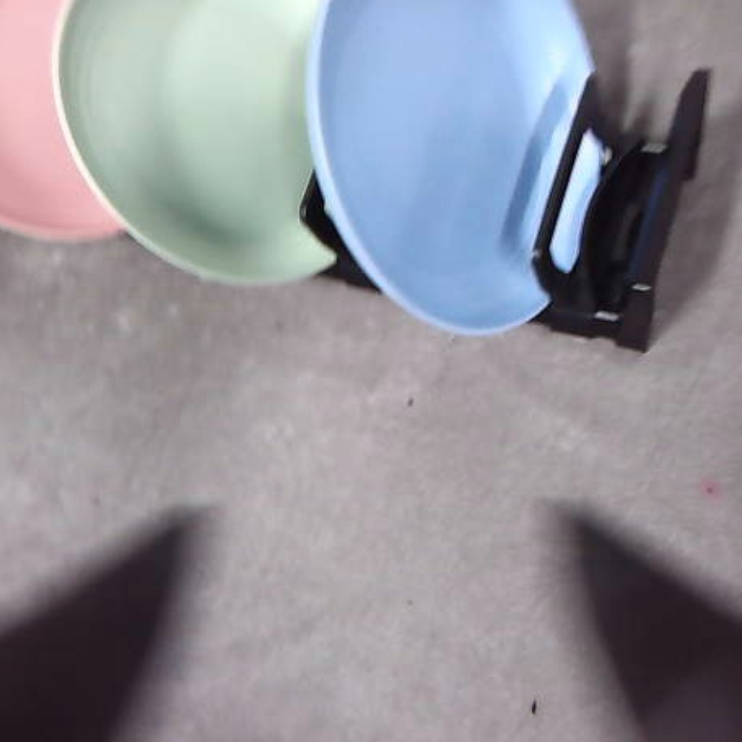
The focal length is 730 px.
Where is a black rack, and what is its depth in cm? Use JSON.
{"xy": [602, 298], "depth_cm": 38.6}
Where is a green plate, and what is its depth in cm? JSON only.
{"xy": [179, 54], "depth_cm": 40.8}
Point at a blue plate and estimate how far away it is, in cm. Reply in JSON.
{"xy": [451, 67], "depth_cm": 36.1}
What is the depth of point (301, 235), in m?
0.425
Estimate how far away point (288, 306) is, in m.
0.460
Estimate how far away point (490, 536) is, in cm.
37.8
